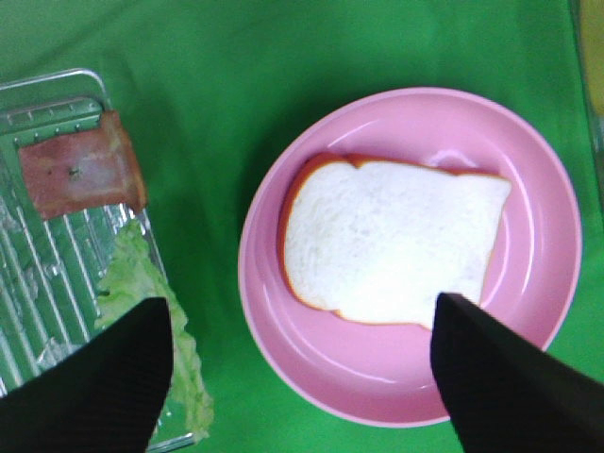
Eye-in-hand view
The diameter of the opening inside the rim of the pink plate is 19.7 cm.
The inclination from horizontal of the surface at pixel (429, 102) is 60 deg.
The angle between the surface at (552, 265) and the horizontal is 45 deg.
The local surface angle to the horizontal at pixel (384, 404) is 50 deg.
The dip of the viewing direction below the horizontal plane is 75 deg.
